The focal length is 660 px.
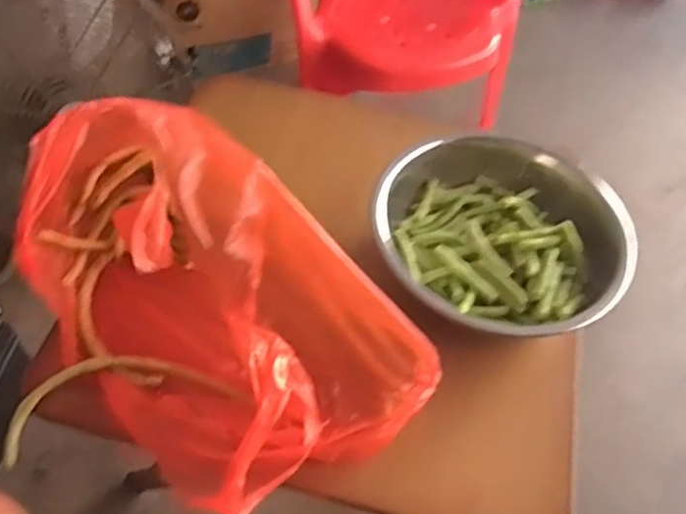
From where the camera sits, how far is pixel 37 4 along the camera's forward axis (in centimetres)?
100.3

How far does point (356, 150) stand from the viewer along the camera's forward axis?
823 millimetres

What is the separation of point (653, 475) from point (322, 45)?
0.915 m

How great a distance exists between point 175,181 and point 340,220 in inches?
11.12

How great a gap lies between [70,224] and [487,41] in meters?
0.952

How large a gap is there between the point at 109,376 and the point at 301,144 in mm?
365

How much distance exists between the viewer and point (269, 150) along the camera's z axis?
754mm

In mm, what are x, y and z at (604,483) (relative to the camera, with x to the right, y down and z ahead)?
(408, 354, 1037)

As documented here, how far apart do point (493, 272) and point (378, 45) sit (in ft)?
2.413

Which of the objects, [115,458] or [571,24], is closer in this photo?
[115,458]

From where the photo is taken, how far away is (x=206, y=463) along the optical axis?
533 millimetres

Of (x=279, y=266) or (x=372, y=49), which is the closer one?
(x=279, y=266)

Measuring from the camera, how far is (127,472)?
0.955 meters

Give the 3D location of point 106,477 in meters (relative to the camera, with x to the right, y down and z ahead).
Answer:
(-0.346, 0.322, 0.948)

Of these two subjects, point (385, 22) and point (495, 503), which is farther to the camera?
point (385, 22)

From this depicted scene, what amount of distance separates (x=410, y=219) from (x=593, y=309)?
0.655ft

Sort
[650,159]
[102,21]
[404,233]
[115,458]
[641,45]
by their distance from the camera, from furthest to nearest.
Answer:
[641,45], [650,159], [102,21], [115,458], [404,233]

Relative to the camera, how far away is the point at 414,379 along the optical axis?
1.743 feet

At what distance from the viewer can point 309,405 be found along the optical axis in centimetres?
50.4

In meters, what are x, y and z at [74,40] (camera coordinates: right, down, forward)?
(-0.462, -0.371, 1.117)

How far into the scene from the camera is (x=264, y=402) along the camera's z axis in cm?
45.5

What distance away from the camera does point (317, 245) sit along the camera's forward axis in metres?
0.526

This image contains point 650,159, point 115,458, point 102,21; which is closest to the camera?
point 115,458
